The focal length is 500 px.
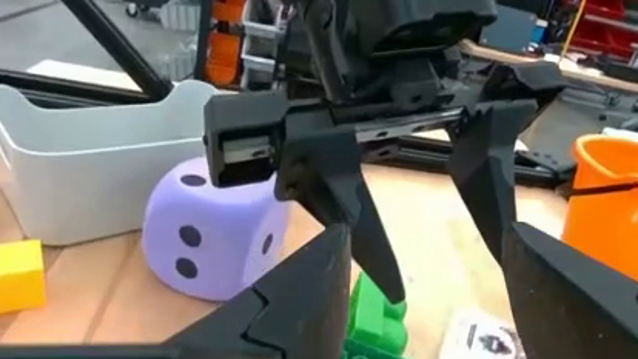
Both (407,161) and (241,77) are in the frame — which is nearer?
(407,161)

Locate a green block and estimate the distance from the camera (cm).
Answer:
(375, 338), 32.2 cm

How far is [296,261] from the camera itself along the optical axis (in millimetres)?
86

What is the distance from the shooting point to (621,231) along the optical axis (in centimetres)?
37.4

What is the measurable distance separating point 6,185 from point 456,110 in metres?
0.35

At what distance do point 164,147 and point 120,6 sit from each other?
383.6cm

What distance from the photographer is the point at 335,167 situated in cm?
21.2

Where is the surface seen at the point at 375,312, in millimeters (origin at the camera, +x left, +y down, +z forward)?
(-39, 90, 340)

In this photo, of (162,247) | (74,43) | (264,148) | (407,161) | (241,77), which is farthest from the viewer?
(74,43)

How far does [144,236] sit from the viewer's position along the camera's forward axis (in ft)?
1.18

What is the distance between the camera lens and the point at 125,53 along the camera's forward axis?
553mm

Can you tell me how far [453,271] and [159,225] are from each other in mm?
257

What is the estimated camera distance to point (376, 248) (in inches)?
8.23

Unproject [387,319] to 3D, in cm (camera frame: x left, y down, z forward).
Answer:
(-4.8, 9.6, 34.2)

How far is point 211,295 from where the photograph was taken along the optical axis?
0.36 meters

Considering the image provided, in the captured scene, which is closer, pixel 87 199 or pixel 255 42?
pixel 87 199

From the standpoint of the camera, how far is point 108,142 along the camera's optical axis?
0.49 m

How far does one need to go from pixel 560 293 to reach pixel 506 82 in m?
0.19
